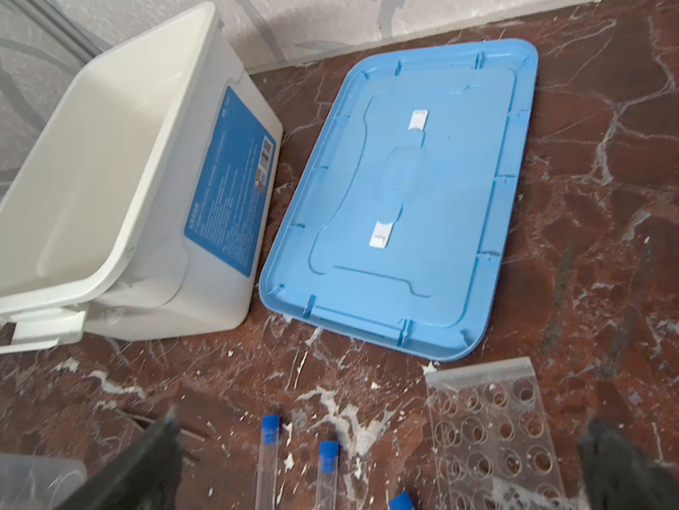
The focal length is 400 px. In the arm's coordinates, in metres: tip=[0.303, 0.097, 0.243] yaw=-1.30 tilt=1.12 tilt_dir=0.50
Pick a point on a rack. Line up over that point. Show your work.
Rack: pixel (498, 457)
Spot straight below the gripper: (512, 476)
Offset right in the picture ≈ -0.007 m
Offset up in the picture ≈ 0.011 m
Picture right, in the arm's axes = (cos(yaw), sin(yaw)) = (cos(-1.30), sin(-1.30)) = (0.267, -0.964)
Picture up, in the arm's axes = (-sin(yaw), cos(yaw)) = (0.964, 0.267)
Move = offset right × picture right + offset up × picture up = -0.007 × (0.267, -0.964) + 0.011 × (0.964, 0.267) = (0.009, 0.010) m
New position = tip + move = (0.303, 0.097) + (0.009, 0.010) = (0.312, 0.107) m
Distance to move = √(0.009² + 0.010²) = 0.013 m
Lined up already (within 0.02 m)? 0.013 < 0.02, so yes
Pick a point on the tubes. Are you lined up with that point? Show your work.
Tubes: pixel (326, 488)
Spot straight below the gripper: (512, 476)
Offset right in the picture ≈ -0.146 m
Offset up in the picture ≈ -0.004 m
Picture right, in the arm's axes = (cos(yaw), sin(yaw)) = (cos(-1.30), sin(-1.30)) = (0.267, -0.964)
Picture up, in the arm's axes = (-sin(yaw), cos(yaw)) = (0.964, 0.267)
Move = offset right × picture right + offset up × picture up = -0.146 × (0.267, -0.964) + (-0.004) × (0.964, 0.267) = (-0.043, 0.140) m
New position = tip + move = (0.303, 0.097) + (-0.043, 0.140) = (0.260, 0.237) m
Distance to move = √((-0.043)² + 0.140²) = 0.146 m
Lined up (within 0.02 m)? 0.146 ≥ 0.02, so no
